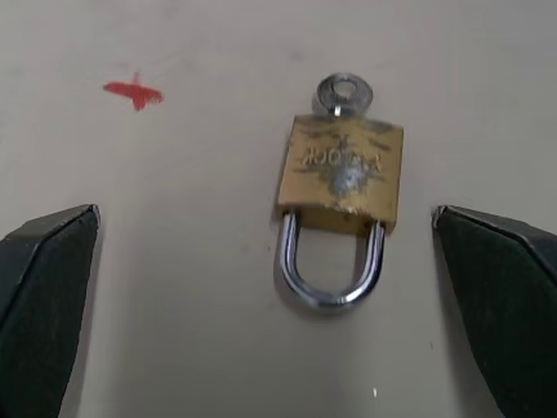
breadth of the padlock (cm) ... 2.3
